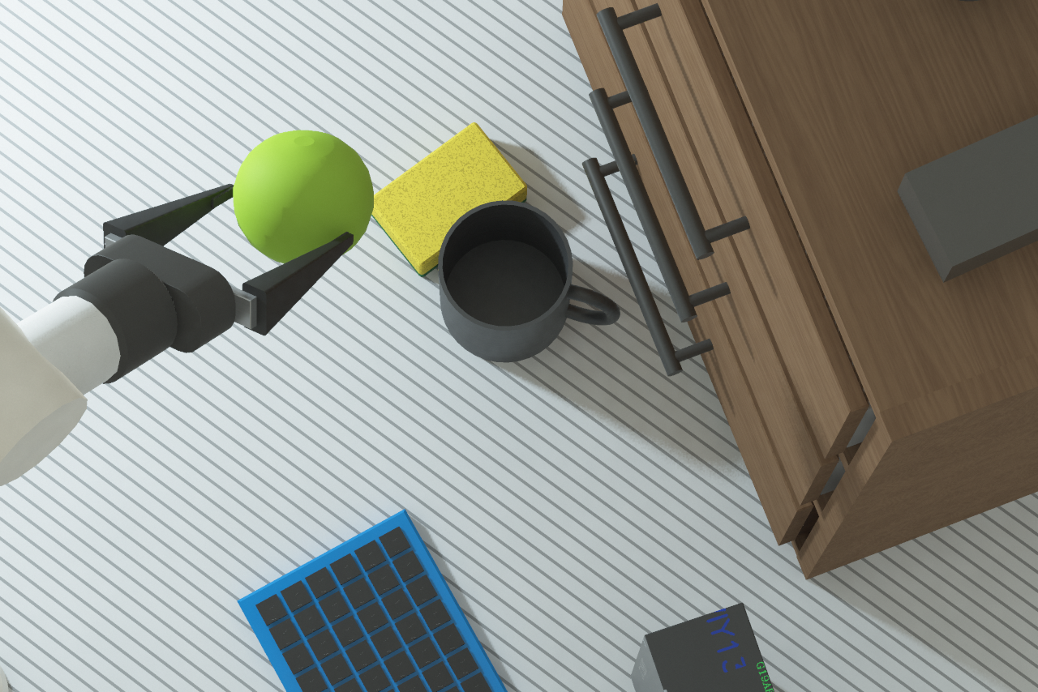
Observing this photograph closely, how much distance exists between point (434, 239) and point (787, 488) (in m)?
0.324

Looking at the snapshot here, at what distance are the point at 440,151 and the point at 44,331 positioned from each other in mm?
569

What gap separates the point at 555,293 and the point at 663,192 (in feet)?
0.515

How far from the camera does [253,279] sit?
5.664 feet

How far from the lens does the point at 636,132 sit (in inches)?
81.62

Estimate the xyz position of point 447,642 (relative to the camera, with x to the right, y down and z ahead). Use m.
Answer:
(-0.048, 0.200, 2.107)

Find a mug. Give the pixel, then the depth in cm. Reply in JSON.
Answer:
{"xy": [511, 283], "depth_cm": 217.8}

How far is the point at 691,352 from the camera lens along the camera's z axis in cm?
208.2

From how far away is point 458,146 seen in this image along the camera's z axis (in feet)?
7.125

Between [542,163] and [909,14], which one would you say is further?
[542,163]

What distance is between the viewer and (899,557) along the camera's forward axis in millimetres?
2140

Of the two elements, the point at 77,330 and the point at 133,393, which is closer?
the point at 77,330

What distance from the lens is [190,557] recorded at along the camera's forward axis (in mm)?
2136

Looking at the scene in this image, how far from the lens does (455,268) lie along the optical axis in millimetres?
2180

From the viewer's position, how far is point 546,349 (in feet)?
7.125

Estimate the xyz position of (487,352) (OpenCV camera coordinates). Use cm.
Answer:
(-2.1, 0.4, 214.5)

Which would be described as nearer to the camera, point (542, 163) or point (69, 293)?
point (69, 293)

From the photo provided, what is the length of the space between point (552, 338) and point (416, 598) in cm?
20.5
